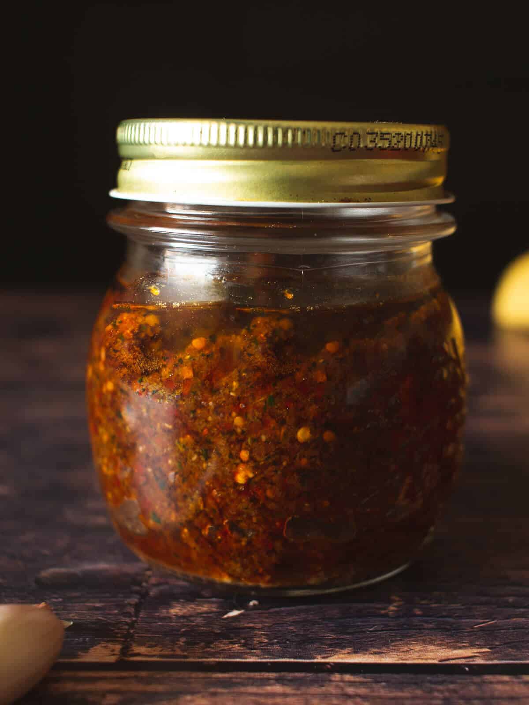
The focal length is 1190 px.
**Question:** Please determine how far apart the gold metal lid near (x=280, y=161) and the glass mason jar near (x=277, y=352) are.
**Answer:** approximately 3.9 centimetres

**Question:** How far does the camera sit from the glass mason jar?
**Answer:** approximately 24.8 centimetres

**Question:** In the real world, how wide is the glass mason jar?
**Answer:** approximately 7.9 centimetres

**Question:** How long is the gold metal lid physically?
**Answer:** approximately 6.7 centimetres

**Question:** In this picture, how far from the camera is the gold metal lid?
**Answer:** approximately 24.5 centimetres

